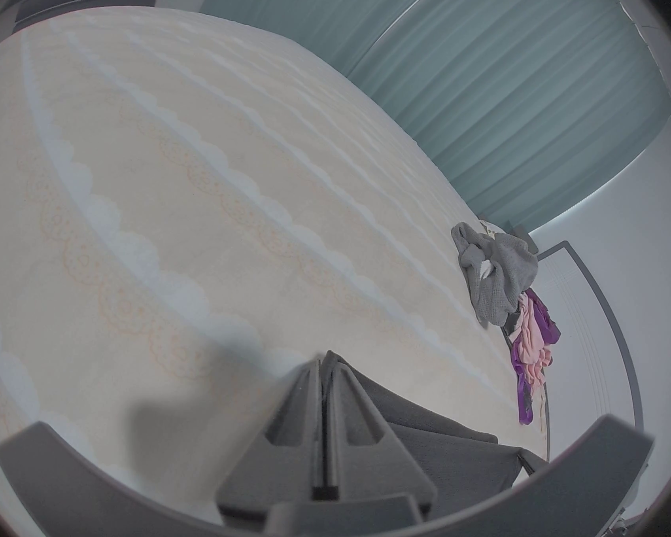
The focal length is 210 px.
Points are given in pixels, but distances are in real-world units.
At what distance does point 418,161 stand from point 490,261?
1.373ft

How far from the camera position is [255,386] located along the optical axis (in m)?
0.075

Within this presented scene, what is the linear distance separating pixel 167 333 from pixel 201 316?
0.052ft

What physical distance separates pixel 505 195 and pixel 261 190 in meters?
1.699

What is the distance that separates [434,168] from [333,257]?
921mm

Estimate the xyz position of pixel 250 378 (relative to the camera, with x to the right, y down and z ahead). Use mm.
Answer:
(-35, 46, 76)

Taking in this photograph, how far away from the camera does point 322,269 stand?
0.419 ft

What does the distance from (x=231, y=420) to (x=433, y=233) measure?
1.093 feet

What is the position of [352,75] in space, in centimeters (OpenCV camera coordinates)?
(12.7, -124.7, 101.3)

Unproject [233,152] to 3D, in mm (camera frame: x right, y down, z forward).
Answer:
(-72, -83, 123)

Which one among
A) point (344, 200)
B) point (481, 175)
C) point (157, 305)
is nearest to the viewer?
point (157, 305)

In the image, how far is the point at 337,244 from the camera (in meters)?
0.146

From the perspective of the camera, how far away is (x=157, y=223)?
7.5cm

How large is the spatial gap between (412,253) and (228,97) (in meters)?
0.252

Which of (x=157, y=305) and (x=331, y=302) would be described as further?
(x=331, y=302)

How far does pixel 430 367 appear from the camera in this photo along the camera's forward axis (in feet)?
0.503

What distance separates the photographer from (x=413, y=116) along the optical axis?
1.080 m

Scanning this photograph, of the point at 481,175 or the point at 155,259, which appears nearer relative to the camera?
the point at 155,259

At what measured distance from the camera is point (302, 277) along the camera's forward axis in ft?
0.378

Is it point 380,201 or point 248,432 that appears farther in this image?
point 380,201

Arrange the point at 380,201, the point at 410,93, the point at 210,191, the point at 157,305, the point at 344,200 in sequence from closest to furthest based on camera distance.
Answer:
the point at 157,305
the point at 210,191
the point at 344,200
the point at 380,201
the point at 410,93

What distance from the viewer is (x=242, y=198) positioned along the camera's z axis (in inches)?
4.41

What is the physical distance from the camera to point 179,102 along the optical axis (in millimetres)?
108
